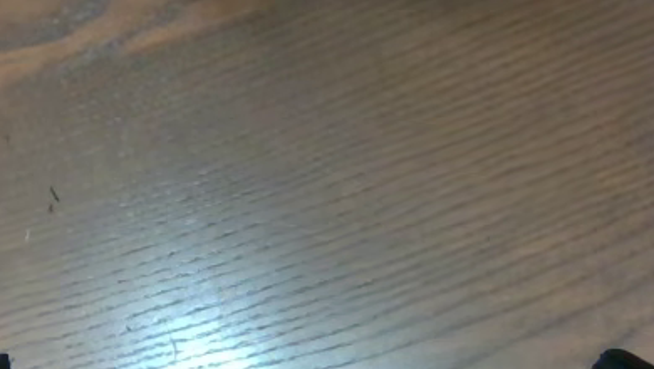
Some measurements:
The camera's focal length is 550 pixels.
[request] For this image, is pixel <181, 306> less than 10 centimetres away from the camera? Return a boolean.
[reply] False
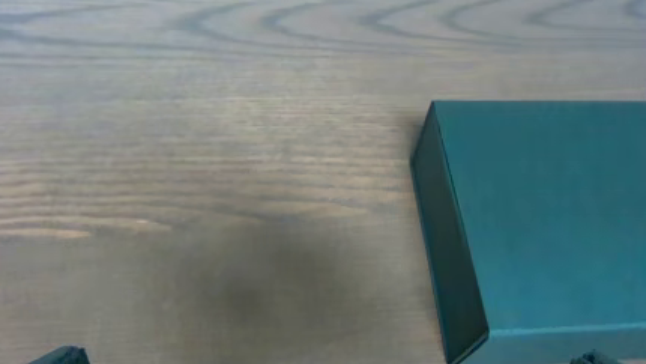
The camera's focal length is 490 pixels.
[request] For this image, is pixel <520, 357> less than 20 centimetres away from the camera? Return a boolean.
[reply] False
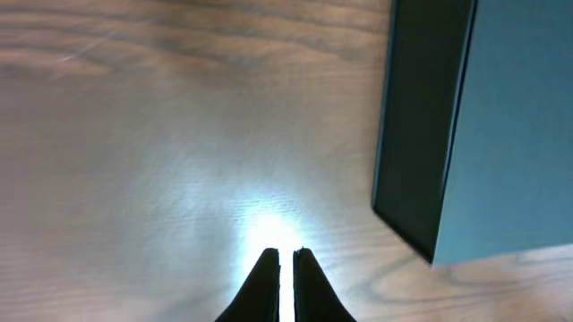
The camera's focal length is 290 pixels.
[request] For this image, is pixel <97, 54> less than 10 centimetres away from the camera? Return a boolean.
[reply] False
